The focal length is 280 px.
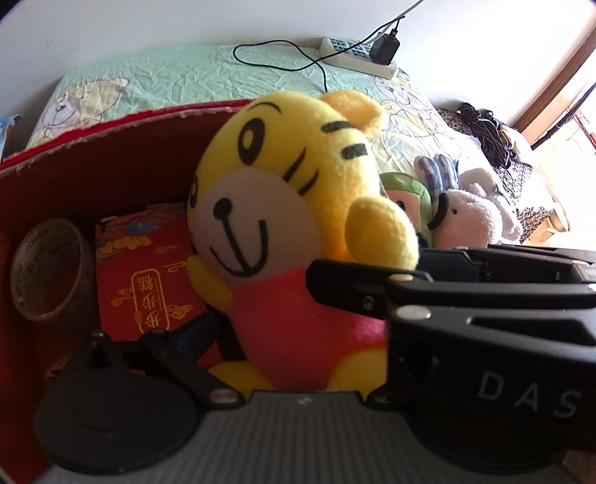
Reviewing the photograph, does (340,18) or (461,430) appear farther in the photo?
(340,18)

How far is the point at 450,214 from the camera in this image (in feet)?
0.781

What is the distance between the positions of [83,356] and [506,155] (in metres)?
1.058

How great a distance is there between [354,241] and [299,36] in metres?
0.574

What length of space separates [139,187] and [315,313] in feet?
0.512

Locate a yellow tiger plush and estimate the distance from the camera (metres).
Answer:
(283, 231), 0.112 metres

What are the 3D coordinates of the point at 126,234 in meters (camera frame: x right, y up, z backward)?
(-0.138, 0.010, -0.178)

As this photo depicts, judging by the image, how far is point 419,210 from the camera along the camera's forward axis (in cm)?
23.7

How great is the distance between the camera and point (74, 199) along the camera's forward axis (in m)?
0.147

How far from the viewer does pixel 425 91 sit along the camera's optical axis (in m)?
0.722

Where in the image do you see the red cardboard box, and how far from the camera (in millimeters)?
(112, 164), 142 millimeters

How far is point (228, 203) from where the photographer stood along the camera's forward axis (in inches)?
4.72

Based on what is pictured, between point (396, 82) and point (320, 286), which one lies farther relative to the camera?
point (396, 82)

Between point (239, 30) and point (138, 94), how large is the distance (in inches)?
10.03

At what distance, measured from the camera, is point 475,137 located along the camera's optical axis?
2.528 ft

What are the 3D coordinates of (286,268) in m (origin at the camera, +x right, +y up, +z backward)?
(-0.009, -0.009, -0.117)

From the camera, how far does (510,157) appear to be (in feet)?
2.719

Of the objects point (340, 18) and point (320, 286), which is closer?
point (320, 286)

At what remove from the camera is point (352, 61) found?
464 millimetres
